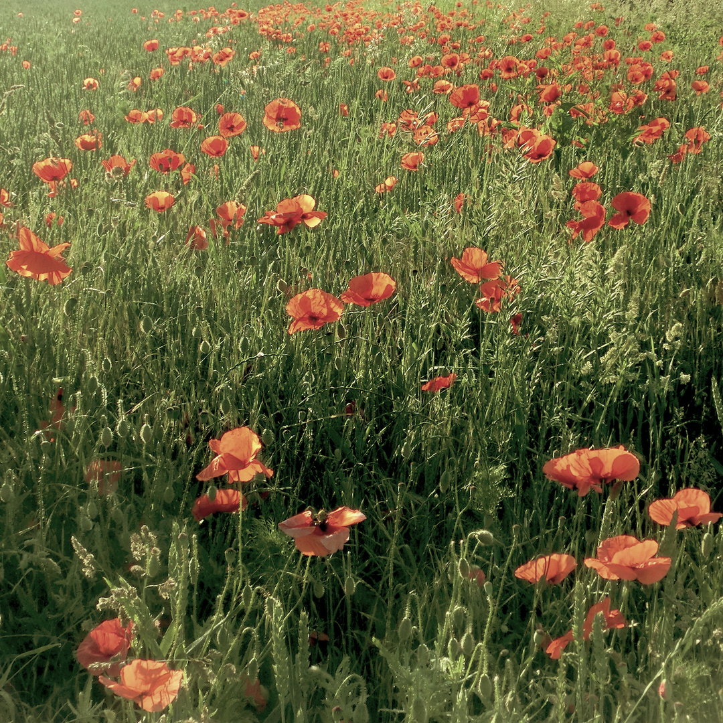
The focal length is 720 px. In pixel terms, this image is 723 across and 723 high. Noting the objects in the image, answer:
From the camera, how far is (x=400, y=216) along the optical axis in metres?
2.30

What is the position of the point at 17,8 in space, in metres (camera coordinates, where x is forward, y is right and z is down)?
(13.65, -6.49, -6.65)

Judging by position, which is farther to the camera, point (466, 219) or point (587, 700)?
point (466, 219)

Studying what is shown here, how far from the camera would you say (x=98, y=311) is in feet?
6.29

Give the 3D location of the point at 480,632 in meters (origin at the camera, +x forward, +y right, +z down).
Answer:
(1.14, 0.19, 0.43)

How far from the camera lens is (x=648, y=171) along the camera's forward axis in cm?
268

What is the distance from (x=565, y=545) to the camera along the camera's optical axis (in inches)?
53.4

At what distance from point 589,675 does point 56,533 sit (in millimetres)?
931

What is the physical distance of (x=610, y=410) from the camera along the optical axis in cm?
159

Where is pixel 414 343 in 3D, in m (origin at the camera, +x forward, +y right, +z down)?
(1.72, 0.12, -0.04)

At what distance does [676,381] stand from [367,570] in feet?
2.70

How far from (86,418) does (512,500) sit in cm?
84

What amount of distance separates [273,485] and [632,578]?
710 millimetres

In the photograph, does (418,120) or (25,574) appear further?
(418,120)

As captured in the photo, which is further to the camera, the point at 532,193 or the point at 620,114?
the point at 620,114

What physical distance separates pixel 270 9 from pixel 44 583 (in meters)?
9.65

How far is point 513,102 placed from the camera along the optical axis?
14.0 feet

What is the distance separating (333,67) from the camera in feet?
17.1

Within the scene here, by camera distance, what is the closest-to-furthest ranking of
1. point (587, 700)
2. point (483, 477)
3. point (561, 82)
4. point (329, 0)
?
point (587, 700)
point (483, 477)
point (561, 82)
point (329, 0)

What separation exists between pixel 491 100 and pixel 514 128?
4.03 feet

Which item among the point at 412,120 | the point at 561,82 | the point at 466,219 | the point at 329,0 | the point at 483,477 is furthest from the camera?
the point at 329,0

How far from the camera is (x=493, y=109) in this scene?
4.19 m

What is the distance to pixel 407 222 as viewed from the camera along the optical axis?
2.25 meters
